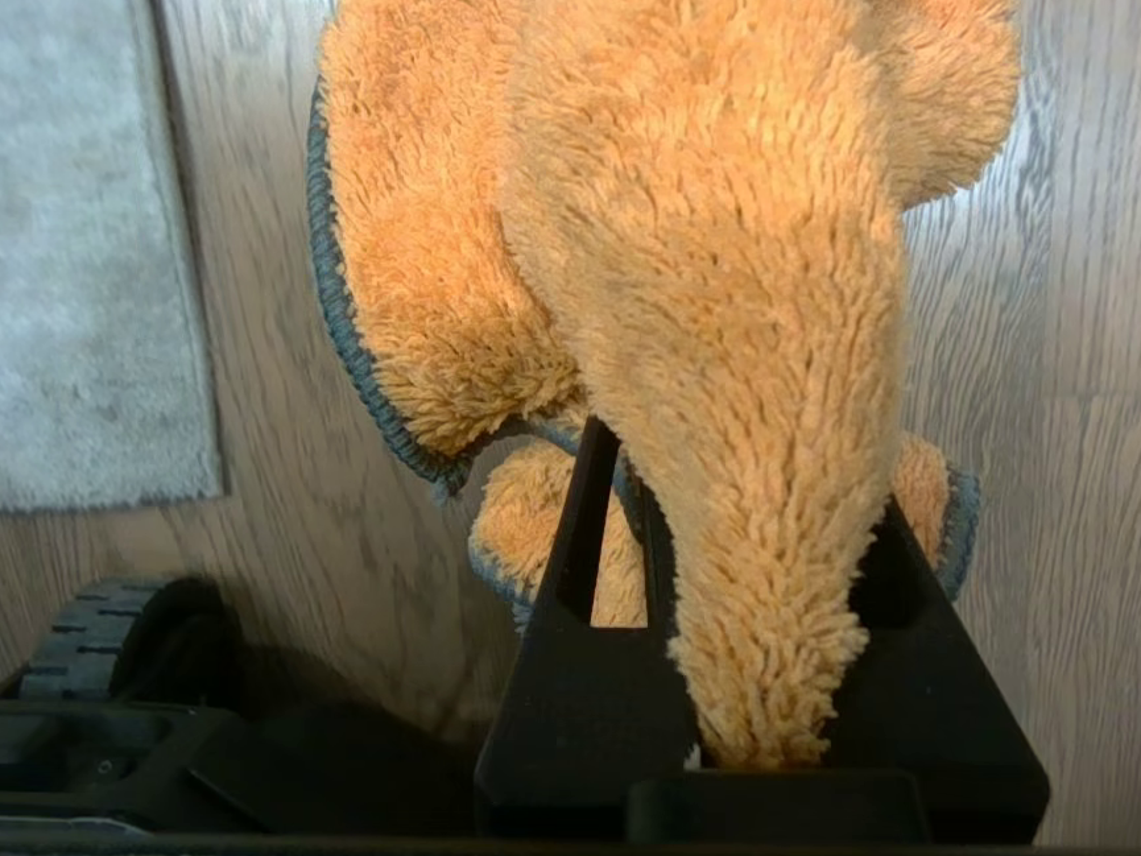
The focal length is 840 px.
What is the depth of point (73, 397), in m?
0.526
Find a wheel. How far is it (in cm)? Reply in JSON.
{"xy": [140, 642], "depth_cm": 48.1}
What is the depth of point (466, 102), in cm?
11.0
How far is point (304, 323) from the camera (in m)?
0.531
